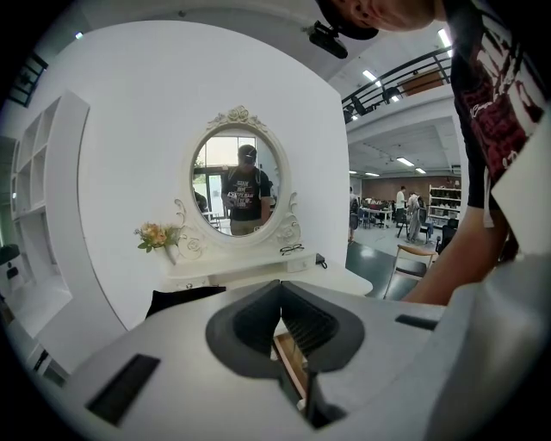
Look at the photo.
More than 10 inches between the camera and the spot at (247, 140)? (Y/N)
Y

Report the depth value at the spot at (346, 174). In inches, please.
approx. 34.8 inches

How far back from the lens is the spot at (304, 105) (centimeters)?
approx. 66.6 centimeters

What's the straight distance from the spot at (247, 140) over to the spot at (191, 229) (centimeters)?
approx. 52.3 centimeters

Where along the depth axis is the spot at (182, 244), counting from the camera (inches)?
approx. 21.5 inches

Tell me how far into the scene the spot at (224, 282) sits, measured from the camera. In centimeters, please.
approx. 57.5 centimeters

